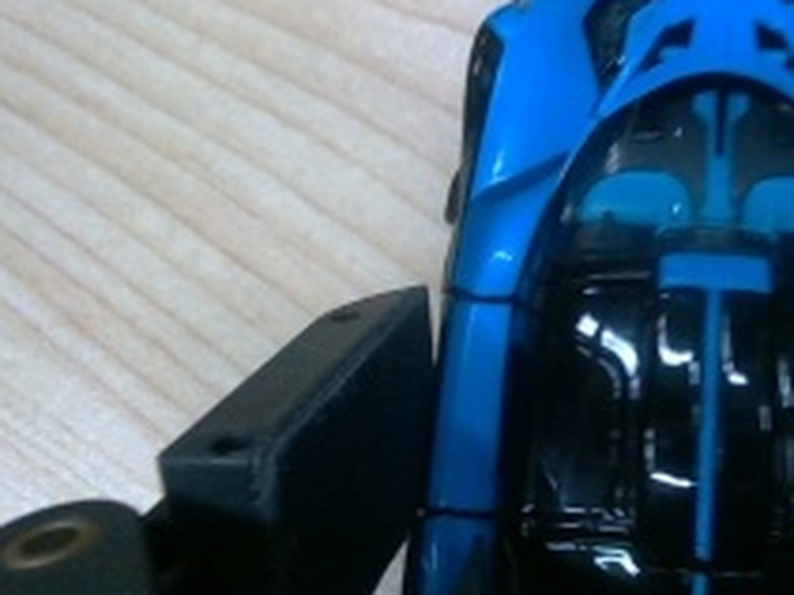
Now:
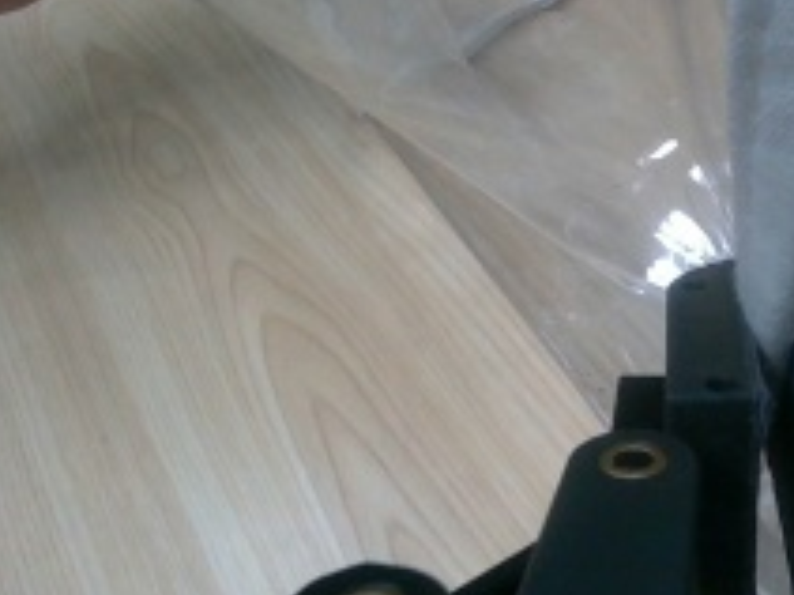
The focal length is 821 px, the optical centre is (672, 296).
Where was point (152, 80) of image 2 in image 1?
out of view
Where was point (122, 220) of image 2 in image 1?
out of view
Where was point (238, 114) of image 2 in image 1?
out of view
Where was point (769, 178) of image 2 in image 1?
out of view
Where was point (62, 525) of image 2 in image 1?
out of view
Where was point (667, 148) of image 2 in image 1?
out of view
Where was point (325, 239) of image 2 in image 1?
out of view
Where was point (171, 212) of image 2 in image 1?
out of view
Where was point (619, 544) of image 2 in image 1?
on the gripper
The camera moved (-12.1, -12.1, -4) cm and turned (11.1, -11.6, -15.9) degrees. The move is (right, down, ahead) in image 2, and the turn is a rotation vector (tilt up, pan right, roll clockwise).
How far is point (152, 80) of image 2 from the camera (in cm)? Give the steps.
Same point in image 1: out of view, so can't triangulate
Depth ~ 33.7 cm
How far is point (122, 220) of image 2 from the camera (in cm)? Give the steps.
Same point in image 1: out of view, so can't triangulate
Depth ~ 29.9 cm
